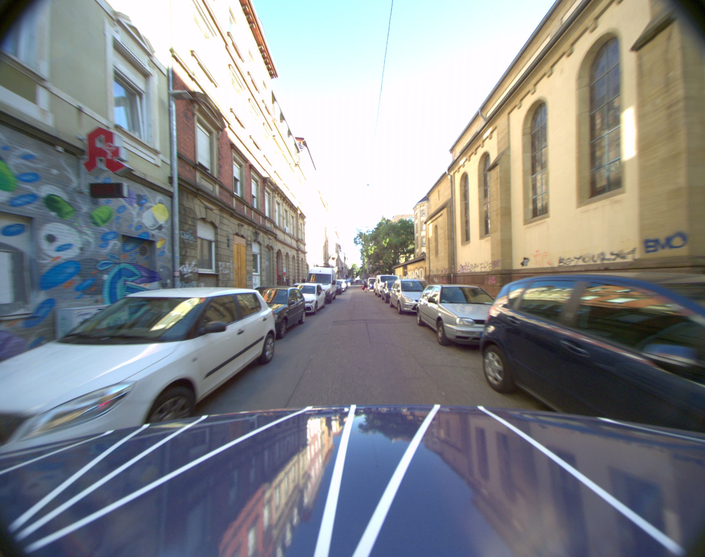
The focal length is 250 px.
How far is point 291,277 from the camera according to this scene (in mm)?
21595

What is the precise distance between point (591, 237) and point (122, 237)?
1251cm

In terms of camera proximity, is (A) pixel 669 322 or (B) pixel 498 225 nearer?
(A) pixel 669 322

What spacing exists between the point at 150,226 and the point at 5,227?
2.87m

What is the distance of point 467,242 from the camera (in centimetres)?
1536

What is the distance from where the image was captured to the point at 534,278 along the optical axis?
363 inches

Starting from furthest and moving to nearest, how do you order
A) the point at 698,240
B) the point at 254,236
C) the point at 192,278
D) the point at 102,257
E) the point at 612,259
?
1. the point at 254,236
2. the point at 192,278
3. the point at 612,259
4. the point at 102,257
5. the point at 698,240

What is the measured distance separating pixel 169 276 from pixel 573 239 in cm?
1251

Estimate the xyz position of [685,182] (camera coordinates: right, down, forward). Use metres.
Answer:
(6.24, -1.86, 4.66)

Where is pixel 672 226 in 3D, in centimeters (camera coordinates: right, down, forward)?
(625, -106, 485)

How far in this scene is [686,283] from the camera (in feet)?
15.0

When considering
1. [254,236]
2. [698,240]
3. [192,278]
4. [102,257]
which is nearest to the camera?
[698,240]

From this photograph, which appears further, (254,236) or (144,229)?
(254,236)

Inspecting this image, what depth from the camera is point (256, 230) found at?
14215 mm

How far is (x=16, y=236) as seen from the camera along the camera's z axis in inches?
168

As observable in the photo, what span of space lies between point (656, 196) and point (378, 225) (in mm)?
46193

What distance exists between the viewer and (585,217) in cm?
723

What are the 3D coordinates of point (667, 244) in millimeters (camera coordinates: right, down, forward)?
(6247, -728, 4924)

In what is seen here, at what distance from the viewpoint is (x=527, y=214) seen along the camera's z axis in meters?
9.76

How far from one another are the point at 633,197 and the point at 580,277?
2325 millimetres

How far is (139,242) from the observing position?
21.5ft

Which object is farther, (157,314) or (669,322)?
(157,314)

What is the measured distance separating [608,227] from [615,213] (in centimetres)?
37
